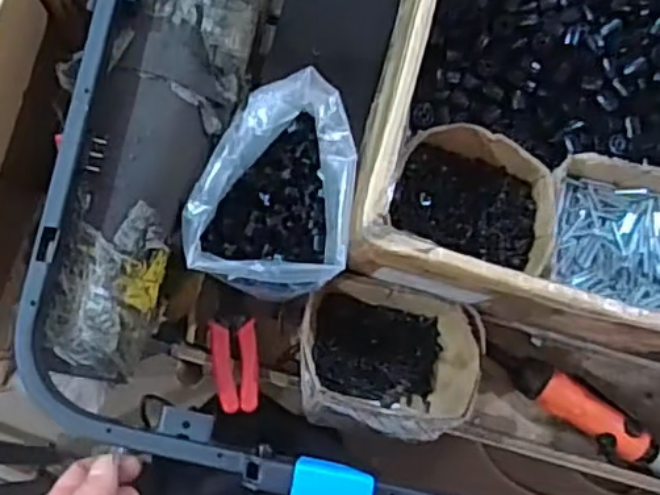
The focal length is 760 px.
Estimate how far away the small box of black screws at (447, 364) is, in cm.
74.1
